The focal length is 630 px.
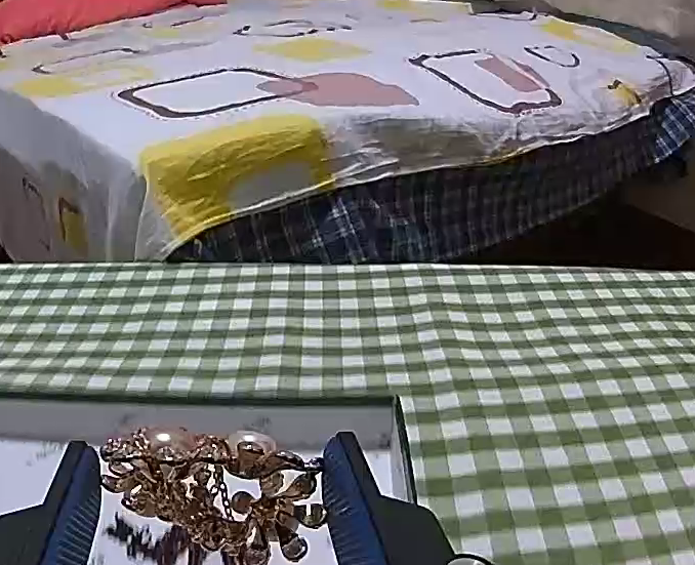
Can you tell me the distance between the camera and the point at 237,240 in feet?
2.096

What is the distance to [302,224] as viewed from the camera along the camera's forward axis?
69.0 centimetres

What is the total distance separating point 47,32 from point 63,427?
6.163 ft

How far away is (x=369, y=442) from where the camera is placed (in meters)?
0.341

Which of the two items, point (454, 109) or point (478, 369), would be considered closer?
point (478, 369)

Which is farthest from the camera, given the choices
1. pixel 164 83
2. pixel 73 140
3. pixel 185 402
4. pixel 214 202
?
pixel 164 83

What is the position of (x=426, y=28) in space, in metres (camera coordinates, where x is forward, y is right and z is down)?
(1.373, 0.204, -0.583)

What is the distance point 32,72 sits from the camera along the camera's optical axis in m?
1.095

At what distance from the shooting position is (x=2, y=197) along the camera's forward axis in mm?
1077

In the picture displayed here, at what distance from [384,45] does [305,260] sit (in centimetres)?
63.1

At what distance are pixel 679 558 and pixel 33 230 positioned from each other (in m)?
0.982

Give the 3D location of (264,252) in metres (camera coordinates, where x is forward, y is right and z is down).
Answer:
(0.668, -0.088, -0.032)

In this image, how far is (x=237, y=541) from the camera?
115 millimetres

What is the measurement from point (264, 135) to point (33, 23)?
63.57 inches

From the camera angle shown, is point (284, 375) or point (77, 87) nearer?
point (284, 375)

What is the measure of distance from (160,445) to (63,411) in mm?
253

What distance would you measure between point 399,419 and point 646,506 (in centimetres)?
15.1

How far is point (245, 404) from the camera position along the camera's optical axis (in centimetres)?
33.1

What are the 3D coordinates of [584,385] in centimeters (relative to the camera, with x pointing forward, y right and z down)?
(39.7, 16.1, 6.6)

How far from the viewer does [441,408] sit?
1.244 ft

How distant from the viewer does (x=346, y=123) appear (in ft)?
2.305

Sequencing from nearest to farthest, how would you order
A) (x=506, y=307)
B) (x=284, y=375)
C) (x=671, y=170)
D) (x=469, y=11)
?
1. (x=284, y=375)
2. (x=506, y=307)
3. (x=671, y=170)
4. (x=469, y=11)
